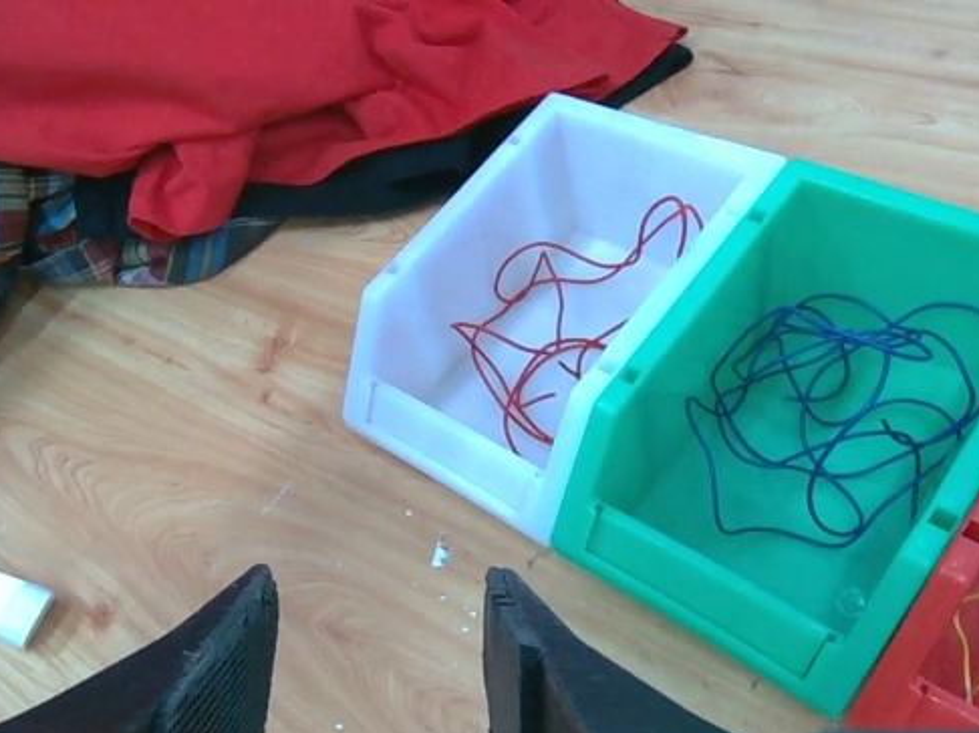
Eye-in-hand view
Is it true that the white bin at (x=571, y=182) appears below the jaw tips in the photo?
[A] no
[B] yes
[A] no
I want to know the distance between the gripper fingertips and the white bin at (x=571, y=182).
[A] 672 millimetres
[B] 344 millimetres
[B] 344 millimetres
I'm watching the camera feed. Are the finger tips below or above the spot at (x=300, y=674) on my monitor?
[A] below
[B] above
[B] above
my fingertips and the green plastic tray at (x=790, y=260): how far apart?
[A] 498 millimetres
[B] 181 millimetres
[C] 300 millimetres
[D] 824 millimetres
[C] 300 millimetres
